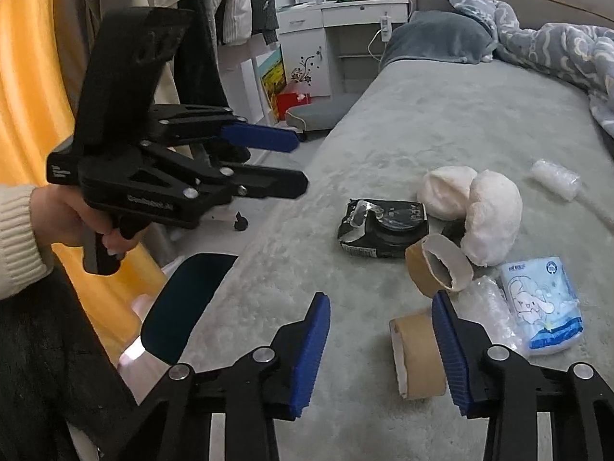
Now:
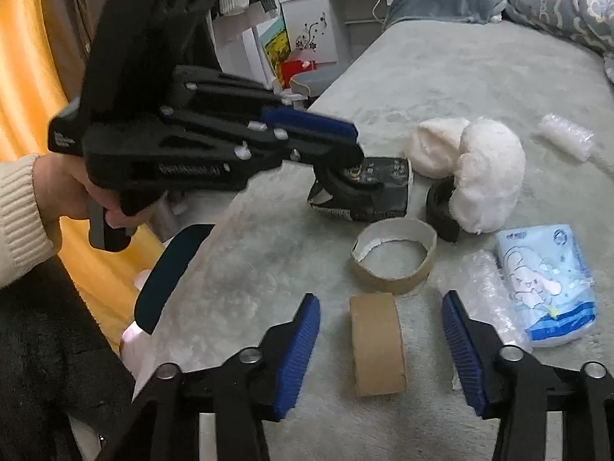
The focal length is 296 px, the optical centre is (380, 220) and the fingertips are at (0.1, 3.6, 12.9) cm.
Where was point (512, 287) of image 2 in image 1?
[515, 308]
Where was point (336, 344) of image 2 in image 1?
[373, 359]
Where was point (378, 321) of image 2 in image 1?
[419, 334]
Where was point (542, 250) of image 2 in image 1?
[537, 278]
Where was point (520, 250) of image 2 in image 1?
[521, 279]
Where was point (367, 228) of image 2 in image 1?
[392, 264]
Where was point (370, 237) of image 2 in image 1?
[395, 271]
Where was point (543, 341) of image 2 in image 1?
[541, 349]
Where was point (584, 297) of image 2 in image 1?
[572, 314]
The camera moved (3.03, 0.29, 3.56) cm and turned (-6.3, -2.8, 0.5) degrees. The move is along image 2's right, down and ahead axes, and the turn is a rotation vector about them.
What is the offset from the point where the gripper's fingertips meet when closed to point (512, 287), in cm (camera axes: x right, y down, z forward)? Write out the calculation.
Same point in image 1: (515, 308)
Lens distortion: too large to triangulate
Depth by eye ~ 14.8 cm
Right of the camera ~ 7.2 cm
Down from the camera ~ 3.7 cm
From the fingertips = (right, down, depth) - fingertips = (7.2, 3.7, 14.8) - (0.1, 3.6, 12.9) = (7.1, 0.1, 1.9) cm
Is that point where the fingertips would close? no
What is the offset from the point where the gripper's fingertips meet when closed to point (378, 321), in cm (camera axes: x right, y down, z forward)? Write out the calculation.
Same point in image 1: (419, 334)
Lens distortion: small
Corrected for the turn = (419, 334) rotated by (6.3, 2.8, -0.5) degrees = (433, 298)
Disparity in x = 433 - 378 = 55 px
Pixels from centre = 433 - 380 = 53 px
Depth = (focal length * move right - pixels from centre * move ahead) / disparity = (296 * 3.03 - 53 * 3.56) / 55 = (896.88 - 188.68) / 55 = 708.2 / 55 = 12.9 cm
Right of the camera ~ -0.1 cm
Down from the camera ~ 4.6 cm
From the fingertips = (right, down, depth) - fingertips = (-0.1, 4.6, 12.9) - (0.1, 3.6, 12.9) = (-0.2, 1.0, 0.0) cm
Is that point where the fingertips would close? yes
